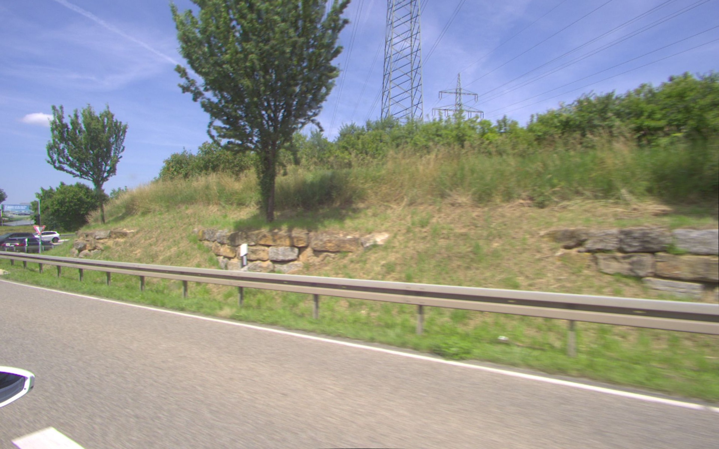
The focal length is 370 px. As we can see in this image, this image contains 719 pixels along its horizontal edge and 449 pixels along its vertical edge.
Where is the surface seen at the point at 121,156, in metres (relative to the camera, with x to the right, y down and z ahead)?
(-12.32, -3.71, 19.02)

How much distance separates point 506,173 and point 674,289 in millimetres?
5138

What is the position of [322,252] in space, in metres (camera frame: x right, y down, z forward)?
(-1.01, 0.54, 9.82)

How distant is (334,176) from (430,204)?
3959mm

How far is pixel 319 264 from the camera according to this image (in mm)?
9796

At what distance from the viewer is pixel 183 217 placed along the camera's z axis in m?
15.6

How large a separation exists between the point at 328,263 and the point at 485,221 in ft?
13.5

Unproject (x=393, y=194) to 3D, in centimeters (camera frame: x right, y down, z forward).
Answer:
(103, -109, 1133)

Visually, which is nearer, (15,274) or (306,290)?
(306,290)

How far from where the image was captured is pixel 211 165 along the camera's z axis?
58.1 feet

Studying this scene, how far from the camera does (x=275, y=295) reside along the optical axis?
8947 millimetres

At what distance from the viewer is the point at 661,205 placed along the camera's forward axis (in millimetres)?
7630

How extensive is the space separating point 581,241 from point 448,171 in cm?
480

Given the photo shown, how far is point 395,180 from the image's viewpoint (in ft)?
39.5

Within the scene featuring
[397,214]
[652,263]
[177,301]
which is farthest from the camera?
[397,214]

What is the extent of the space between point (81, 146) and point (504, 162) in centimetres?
1849

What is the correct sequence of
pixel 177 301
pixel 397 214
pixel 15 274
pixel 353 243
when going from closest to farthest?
pixel 177 301
pixel 353 243
pixel 397 214
pixel 15 274

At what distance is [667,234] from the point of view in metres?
5.92

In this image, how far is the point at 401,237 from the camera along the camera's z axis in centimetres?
958

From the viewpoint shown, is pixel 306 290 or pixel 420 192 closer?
pixel 306 290

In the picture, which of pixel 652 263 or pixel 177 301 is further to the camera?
pixel 177 301

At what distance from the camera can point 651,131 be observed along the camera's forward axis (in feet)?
31.2

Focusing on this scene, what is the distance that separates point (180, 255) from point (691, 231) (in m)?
13.3
